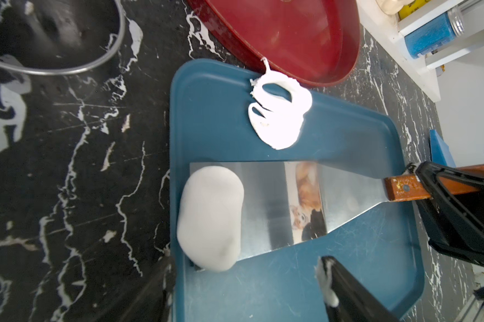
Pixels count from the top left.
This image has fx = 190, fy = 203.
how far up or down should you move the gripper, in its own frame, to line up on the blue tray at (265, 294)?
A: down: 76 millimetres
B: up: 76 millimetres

A: down: 76 millimetres

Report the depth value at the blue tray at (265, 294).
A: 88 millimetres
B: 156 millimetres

B: 156 millimetres

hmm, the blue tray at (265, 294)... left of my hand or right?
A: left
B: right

B: right

